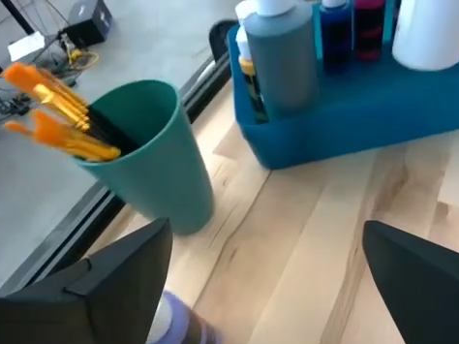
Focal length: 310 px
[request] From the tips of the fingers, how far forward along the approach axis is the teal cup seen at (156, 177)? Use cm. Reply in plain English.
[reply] The fingertips would draw level with the teal cup seen at (156, 177) after a forward move of 10.3 cm.
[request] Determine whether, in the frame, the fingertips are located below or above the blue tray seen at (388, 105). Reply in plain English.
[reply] The fingertips appear below the blue tray seen at (388, 105) in the frame.
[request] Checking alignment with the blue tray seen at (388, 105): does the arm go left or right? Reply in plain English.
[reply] Compared with the jaws, the blue tray seen at (388, 105) is off to the right.
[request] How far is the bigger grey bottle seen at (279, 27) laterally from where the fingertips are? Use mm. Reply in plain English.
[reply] The side offset from the fingertips to the bigger grey bottle seen at (279, 27) works out to 15 mm to the right.
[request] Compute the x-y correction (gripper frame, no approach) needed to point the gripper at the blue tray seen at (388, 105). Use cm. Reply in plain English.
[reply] In the gripper's frame, pointing the fingers straight at the blue tray seen at (388, 105) calls for a shift of 10.9 cm to the right and 2.4 cm up.
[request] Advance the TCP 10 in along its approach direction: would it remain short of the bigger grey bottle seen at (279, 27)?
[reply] No.
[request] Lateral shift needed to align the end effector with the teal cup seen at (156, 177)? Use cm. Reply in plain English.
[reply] Taken left-right from the claw, the teal cup seen at (156, 177) is located 6.7 cm to the left.
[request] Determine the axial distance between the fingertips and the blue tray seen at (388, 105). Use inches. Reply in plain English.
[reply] The fingertips would draw level with the blue tray seen at (388, 105) after a forward move of 6.3 in.
